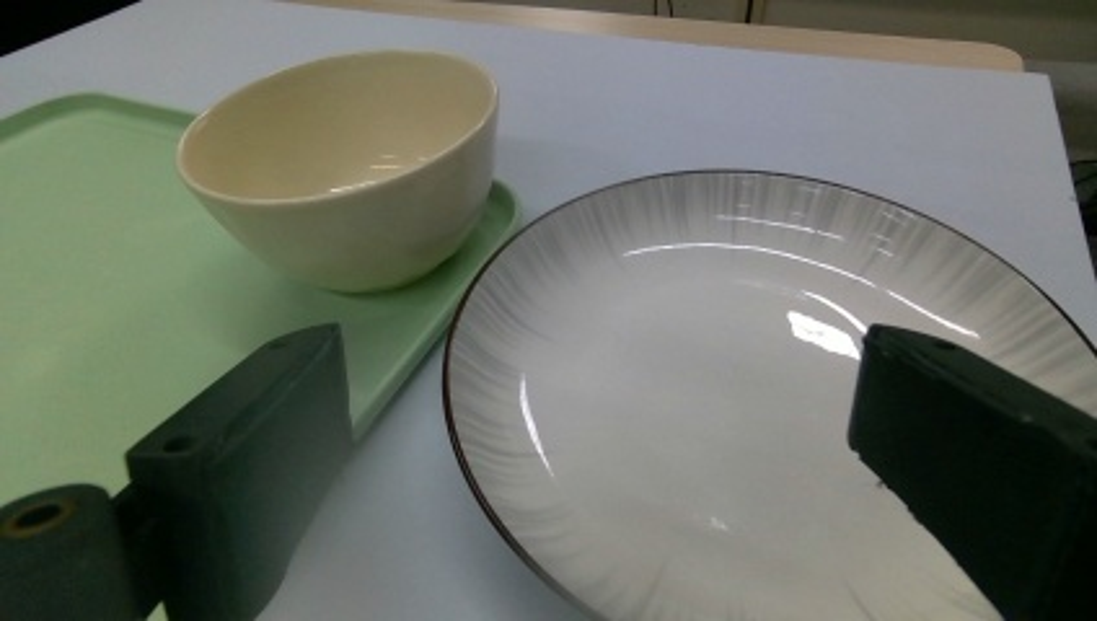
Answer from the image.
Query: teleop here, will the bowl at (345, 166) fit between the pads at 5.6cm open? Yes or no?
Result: no
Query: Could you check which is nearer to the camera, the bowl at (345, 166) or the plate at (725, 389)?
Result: the plate
